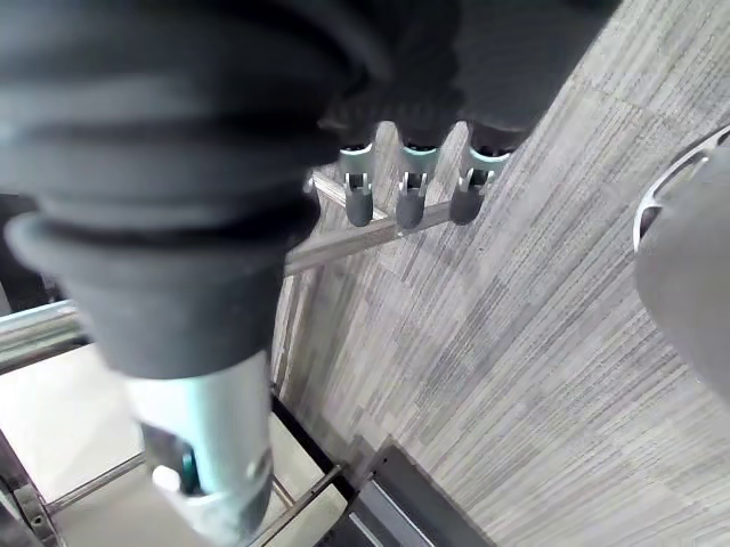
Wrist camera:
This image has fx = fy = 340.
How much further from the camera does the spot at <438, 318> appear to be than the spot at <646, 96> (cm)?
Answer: 31.0
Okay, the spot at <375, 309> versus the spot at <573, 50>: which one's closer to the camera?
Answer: spot at <573, 50>
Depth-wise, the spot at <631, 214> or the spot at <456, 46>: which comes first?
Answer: spot at <456, 46>
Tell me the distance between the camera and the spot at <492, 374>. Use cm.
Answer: 71.5
